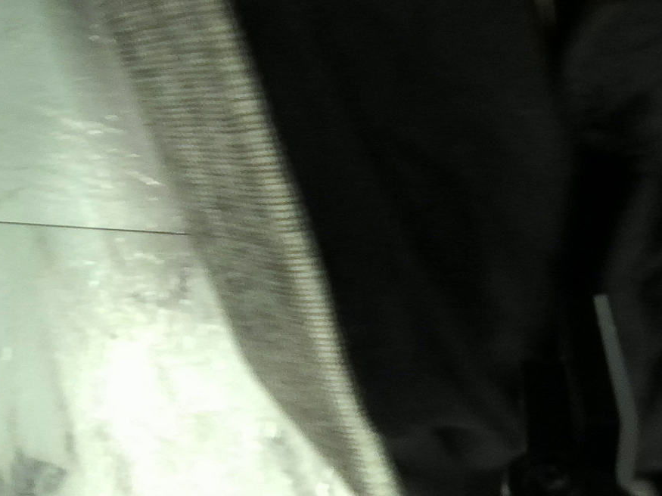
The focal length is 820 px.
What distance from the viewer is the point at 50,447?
0.979 ft

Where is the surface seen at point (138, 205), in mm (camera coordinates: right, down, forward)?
(-62, -13, 293)

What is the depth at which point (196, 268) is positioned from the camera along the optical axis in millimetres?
297

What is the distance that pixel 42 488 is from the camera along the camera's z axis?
0.983ft

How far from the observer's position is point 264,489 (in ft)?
1.007

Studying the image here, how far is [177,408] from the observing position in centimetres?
30.1

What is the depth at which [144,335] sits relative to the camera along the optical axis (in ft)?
0.976

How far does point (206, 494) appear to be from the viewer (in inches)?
12.00

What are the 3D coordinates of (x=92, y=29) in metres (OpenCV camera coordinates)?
(-0.073, -0.068, 0.287)

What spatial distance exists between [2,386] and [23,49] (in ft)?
0.359

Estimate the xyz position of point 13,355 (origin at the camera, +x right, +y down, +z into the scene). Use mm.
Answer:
(-103, 37, 294)

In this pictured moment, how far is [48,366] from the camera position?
296mm

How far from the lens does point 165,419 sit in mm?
301
